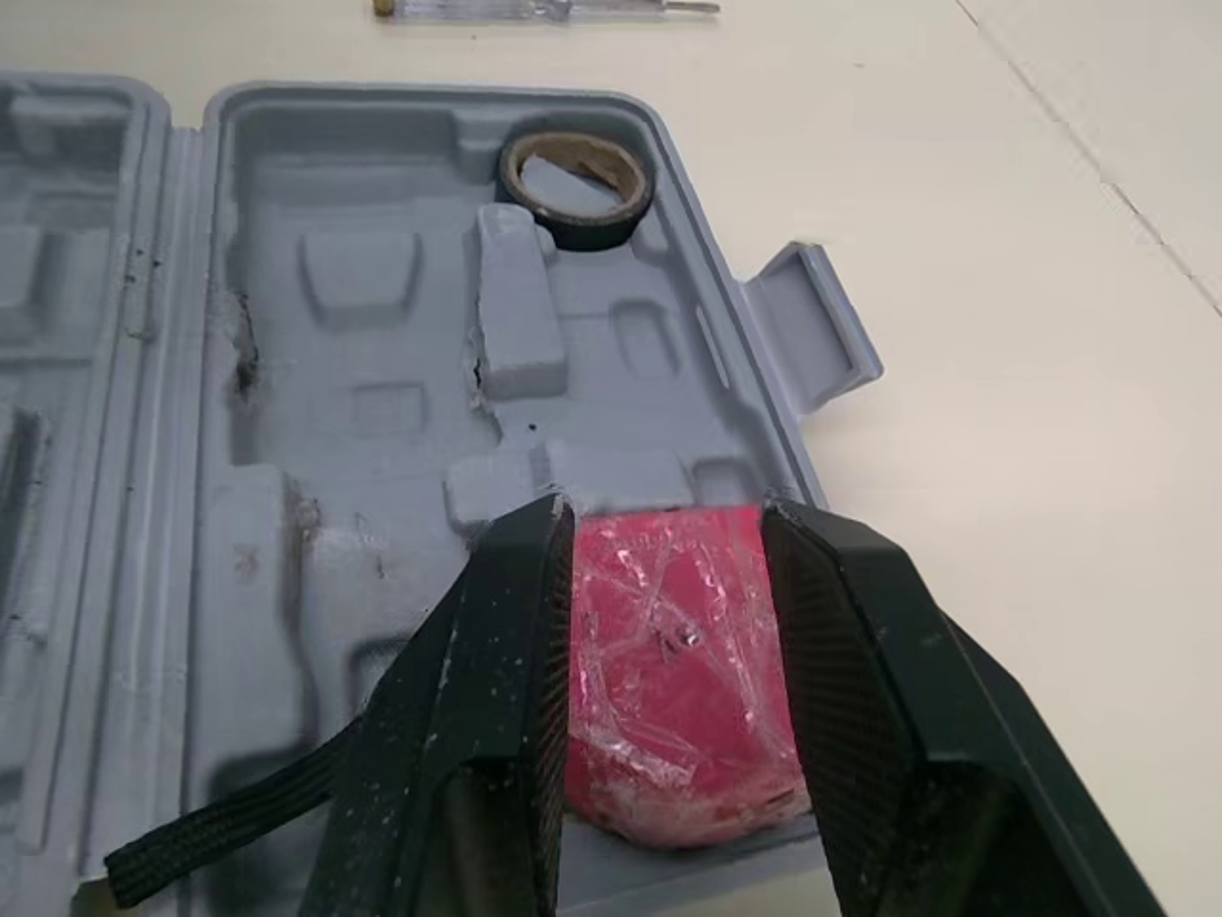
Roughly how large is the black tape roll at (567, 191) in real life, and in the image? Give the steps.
Real size ~ 4.0 cm
Edge pixels: (503, 191), (652, 191)
Size in pixels = 652 - 503 = 149 px
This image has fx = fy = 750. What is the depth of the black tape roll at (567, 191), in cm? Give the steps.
Depth = focal length * real size / size in pixels = 750 * 4.0 / 149 = 20.1 cm
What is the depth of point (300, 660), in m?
0.125
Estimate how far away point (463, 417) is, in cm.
16.2
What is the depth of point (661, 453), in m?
0.157
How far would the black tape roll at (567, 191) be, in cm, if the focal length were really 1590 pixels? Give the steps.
Depth = focal length * real size / size in pixels = 1590 * 4.0 / 149 = 42.7 cm
